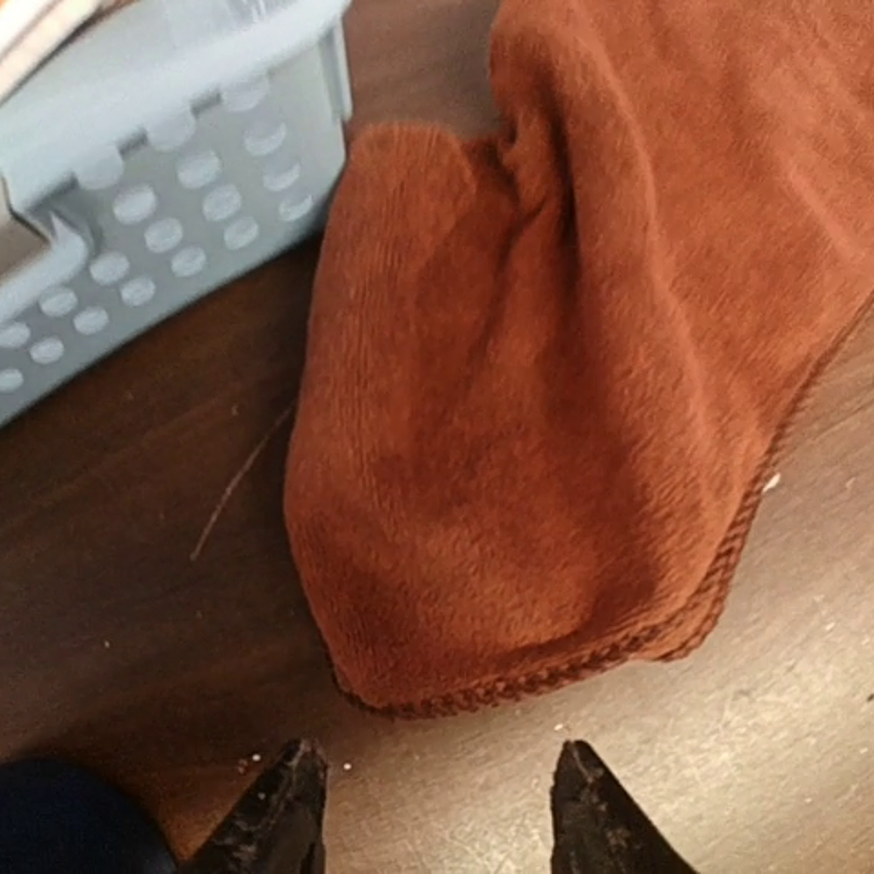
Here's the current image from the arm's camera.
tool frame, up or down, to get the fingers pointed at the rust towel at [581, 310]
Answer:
Move up.
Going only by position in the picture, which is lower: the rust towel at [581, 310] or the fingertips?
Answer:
The fingertips are lower in the picture.
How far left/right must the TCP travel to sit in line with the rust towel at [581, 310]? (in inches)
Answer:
Just about 1.3 in right.
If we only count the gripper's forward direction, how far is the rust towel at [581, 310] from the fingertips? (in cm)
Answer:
Looks like 7.7 cm.
